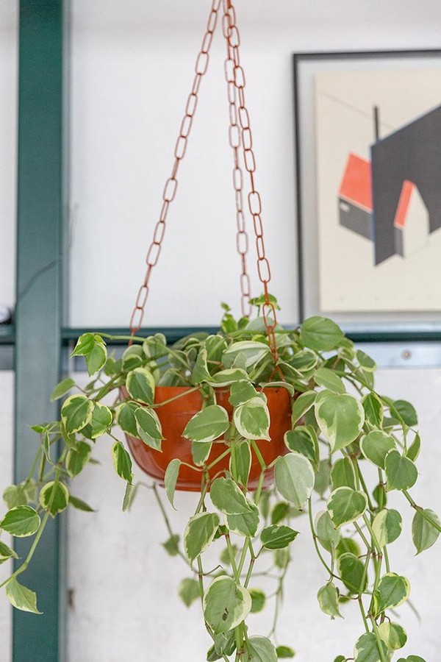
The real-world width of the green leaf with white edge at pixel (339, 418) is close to 5.4 centimeters.
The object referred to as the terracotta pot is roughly 20.3 centimeters long.
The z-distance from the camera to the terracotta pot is 123.6 centimeters.
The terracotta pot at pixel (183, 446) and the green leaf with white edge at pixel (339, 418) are 22.1 centimeters apart.
